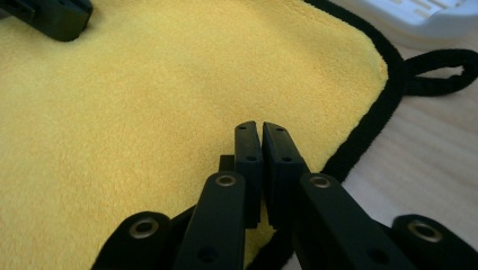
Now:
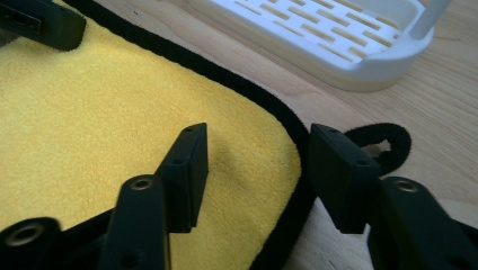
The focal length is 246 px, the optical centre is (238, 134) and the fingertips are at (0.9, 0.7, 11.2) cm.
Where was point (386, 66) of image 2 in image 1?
[453, 23]
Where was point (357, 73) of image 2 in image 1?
[424, 29]
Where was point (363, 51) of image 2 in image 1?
[428, 13]
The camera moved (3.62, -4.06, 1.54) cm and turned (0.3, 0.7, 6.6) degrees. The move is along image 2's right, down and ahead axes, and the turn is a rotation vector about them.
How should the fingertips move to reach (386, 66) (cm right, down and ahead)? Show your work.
Same point in image 1: (453, 23)
Lens distortion: small
With the camera's turn undone = (453, 23) rotated by (-0.3, -0.7, -6.6) degrees = (433, 2)
Disparity in y = 2 - 66 = -64 px
Pixels from centre = 2 - 134 = -132 px
Depth = (focal length * move down - pixels from centre * move ahead) / disparity = (246 * (-4.06) - (-132) * 1.54) / (-64) = (-998.76 - (-203.28)) / (-64) = -795.48 / (-64) = 12.4 cm
Right of the camera = (x - centre x) * depth / focal length = (386 - 238) * 12.4 / 246 = 7.5 cm
Down from the camera = (y - centre y) * depth / focal length = (66 - 134) * 12.4 / 246 = -3.4 cm
Offset = (right, down, depth) - fingertips = (7.5, -3.4, 12.4) - (0.9, 0.7, 11.2) = (6.6, -4.1, 1.2) cm
Is that point where the fingertips would close? no
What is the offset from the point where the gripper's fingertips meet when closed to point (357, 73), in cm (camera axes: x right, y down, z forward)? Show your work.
Same point in image 1: (424, 29)
Lens distortion: small
With the camera's turn undone = (424, 29) rotated by (-0.3, -0.7, -6.6) degrees = (406, 11)
Disparity in y = 11 - 73 = -62 px
Pixels from centre = 11 - 134 = -123 px
Depth = (focal length * move down - pixels from centre * move ahead) / disparity = (246 * (-4.06) - (-123) * 1.54) / (-62) = (-998.76 - (-189.42)) / (-62) = -809.34 / (-62) = 13.1 cm
Right of the camera = (x - centre x) * depth / focal length = (357 - 238) * 13.1 / 246 = 6.3 cm
Down from the camera = (y - centre y) * depth / focal length = (73 - 134) * 13.1 / 246 = -3.2 cm
Offset = (right, down, depth) - fingertips = (6.3, -3.2, 13.1) - (0.9, 0.7, 11.2) = (5.4, -3.9, 1.9) cm
Is that point where the fingertips would close? no
